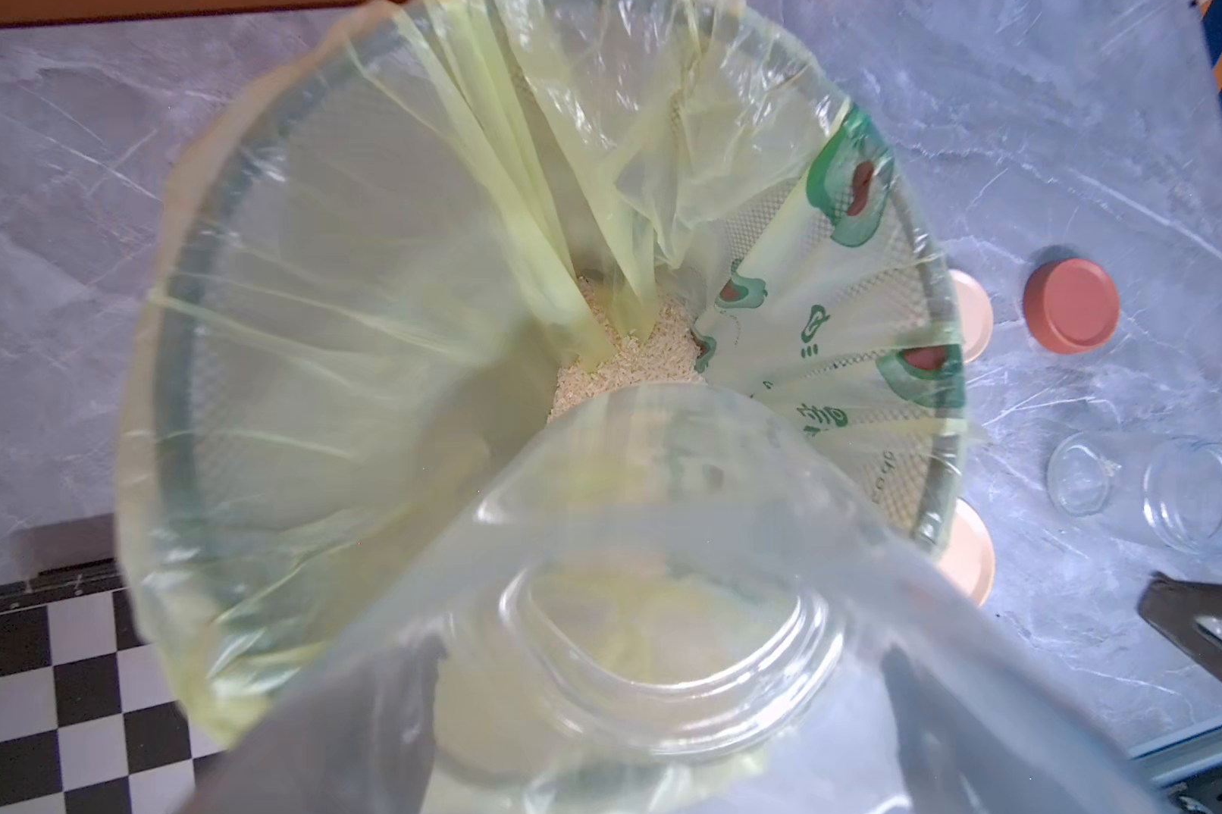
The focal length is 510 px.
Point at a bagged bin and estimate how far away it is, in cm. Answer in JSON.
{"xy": [525, 133], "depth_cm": 18.2}
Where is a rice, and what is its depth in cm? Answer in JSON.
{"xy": [656, 360], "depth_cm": 38.0}
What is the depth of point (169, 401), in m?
0.130
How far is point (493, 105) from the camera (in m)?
0.169
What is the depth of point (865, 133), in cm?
16.7
